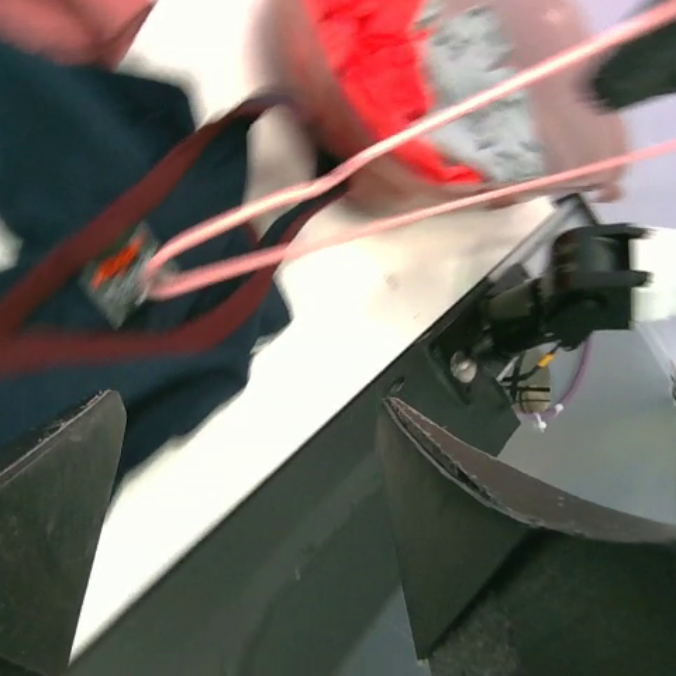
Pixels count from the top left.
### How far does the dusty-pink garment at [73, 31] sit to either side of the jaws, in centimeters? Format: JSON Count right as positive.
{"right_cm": -13.0}

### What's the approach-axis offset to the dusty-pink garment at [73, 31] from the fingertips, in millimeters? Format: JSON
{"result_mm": 315}

